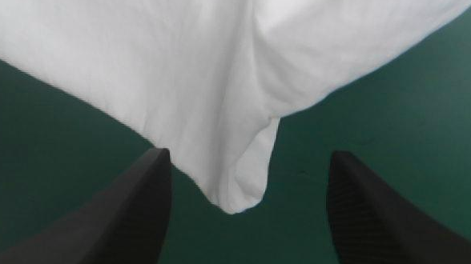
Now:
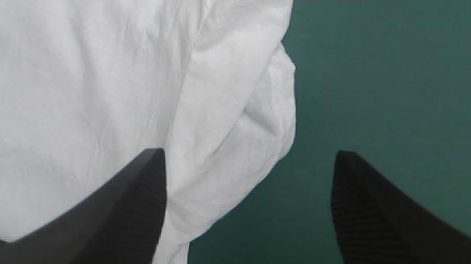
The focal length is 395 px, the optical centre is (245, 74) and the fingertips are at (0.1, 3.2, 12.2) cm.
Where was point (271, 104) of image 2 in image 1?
out of view
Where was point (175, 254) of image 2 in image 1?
[262, 129]
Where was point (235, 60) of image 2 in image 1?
out of view
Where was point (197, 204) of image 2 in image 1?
[311, 54]
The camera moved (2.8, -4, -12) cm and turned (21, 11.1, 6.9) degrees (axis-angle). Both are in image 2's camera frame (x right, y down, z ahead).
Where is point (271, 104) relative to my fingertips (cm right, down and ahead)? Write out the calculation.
Match in image 1: out of view, so can't triangulate
Depth: about 25.2 cm
Right of the camera = (x - centre x) * depth / focal length = (271 - 245) * 25.2 / 395 = 1.7 cm
Down from the camera = (y - centre y) * depth / focal length = (104 - 74) * 25.2 / 395 = 1.9 cm
From the fingertips = (right, down, depth) - fingertips = (1.7, 1.9, 25.2) - (0.1, 3.2, 12.2) = (1.6, -1.3, 13.0) cm
If I closed now, would that point be between the fingertips? no
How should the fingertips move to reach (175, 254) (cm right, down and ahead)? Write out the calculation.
Match in image 1: (262, 129)
Lens distortion: small
Corrected for the turn = (262, 129) rotated by (-21, -11.1, -6.9) degrees = (199, 296)
Parallax in y = 296 - 254 = 42 px
Pixels from centre = 296 - 74 = 222 px
Depth = (focal length * move down - pixels from centre * move ahead) / parallax = (395 * (-4) - 222 * (-12)) / 42 = (-1580 - (-2664)) / 42 = 1084 / 42 = 25.8 cm
Right of the camera = (x - centre x) * depth / focal length = (175 - 245) * 25.8 / 395 = -4.6 cm
Down from the camera = (y - centre y) * depth / focal length = (254 - 74) * 25.8 / 395 = 11.8 cm
From the fingertips = (right, down, depth) - fingertips = (-4.6, 11.8, 25.8) - (0.1, 3.2, 12.2) = (-4.7, 8.6, 13.6) cm
If I closed now, would that point be between the fingertips? no
